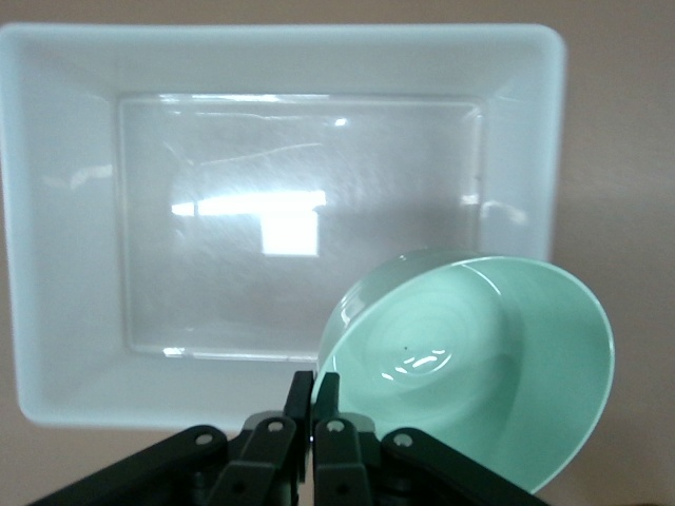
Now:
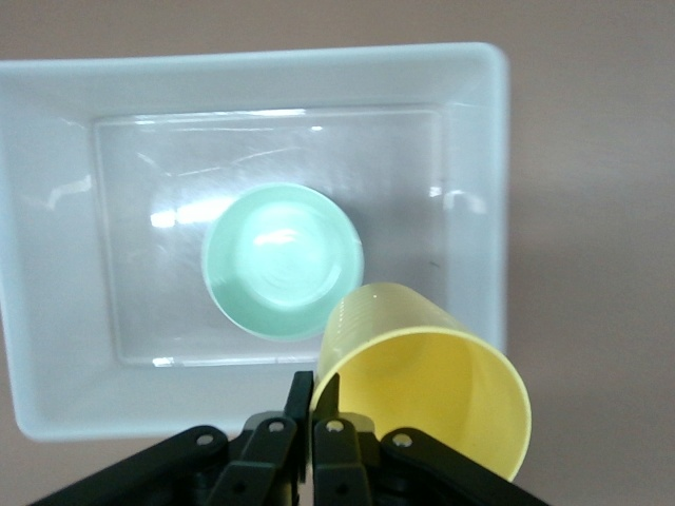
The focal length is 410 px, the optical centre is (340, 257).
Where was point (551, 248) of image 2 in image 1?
[592, 261]
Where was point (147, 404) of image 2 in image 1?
[154, 396]
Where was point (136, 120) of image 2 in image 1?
[161, 99]
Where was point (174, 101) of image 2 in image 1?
[202, 81]
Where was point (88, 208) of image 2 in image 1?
[107, 188]
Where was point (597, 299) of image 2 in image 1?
[638, 320]
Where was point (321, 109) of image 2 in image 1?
[355, 97]
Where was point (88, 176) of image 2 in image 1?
[109, 155]
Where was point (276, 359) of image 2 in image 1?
[288, 358]
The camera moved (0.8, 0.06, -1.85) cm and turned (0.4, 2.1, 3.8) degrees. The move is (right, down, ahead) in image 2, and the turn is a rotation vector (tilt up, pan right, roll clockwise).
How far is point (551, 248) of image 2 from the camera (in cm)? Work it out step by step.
Match in image 1: (592, 261)
Lens distortion: small
Corrected for the turn = (592, 261) rotated by (-0.4, -2.1, -3.8) degrees = (572, 248)
Disparity in x = 572 - 551 = 21 px
Pixels from centre = 572 - 340 = 232 px
Depth = (focal length * move right - pixels from centre * move ahead) / disparity = (410 * 0.8 - 232 * (-1.85)) / 21 = (328 - (-429.2)) / 21 = 757.2 / 21 = 36.1 cm
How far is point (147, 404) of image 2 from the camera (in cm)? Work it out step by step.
Match in image 1: (154, 396)
Lens distortion: small
Corrected for the turn = (154, 396) rotated by (-0.4, -2.1, -3.8) degrees = (145, 414)
Disparity in y = 414 - 404 = 10 px
Pixels from centre = 414 - 257 = 157 px
Depth = (focal length * move down - pixels from centre * move ahead) / disparity = (410 * 0.06 - 157 * (-1.85)) / 10 = (24.6 - (-290.45)) / 10 = 315.05 / 10 = 31.5 cm
